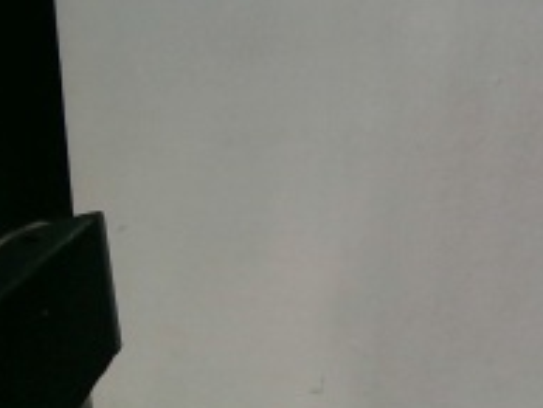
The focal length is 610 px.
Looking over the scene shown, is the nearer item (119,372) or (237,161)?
(237,161)

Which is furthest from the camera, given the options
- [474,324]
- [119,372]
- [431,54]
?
[119,372]

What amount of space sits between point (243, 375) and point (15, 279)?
204 millimetres

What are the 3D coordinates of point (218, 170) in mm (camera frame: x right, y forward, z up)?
(-21, 252, 14)

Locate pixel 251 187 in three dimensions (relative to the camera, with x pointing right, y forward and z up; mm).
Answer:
(-7, 252, 7)

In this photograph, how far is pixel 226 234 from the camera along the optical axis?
0.844 ft

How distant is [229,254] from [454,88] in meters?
0.114

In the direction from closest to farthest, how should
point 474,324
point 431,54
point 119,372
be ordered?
point 431,54 → point 474,324 → point 119,372

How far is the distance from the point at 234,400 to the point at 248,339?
3.0cm

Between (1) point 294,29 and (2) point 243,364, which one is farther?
(2) point 243,364

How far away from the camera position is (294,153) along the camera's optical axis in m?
0.247

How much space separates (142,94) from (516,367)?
0.194 m

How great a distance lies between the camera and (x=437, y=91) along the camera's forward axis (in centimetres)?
23.6

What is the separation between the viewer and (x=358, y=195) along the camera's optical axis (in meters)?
0.248

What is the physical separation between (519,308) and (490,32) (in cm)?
11.6

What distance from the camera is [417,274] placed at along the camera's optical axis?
9.93 inches

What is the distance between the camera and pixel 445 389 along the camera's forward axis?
0.261 metres

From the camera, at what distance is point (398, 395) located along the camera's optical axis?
10.39 inches

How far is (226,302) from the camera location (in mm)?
263

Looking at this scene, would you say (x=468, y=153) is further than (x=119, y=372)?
No

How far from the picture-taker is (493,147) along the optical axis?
23.8 centimetres

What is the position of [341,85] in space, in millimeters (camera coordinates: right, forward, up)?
(28, 240, 47)

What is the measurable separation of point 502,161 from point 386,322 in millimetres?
83
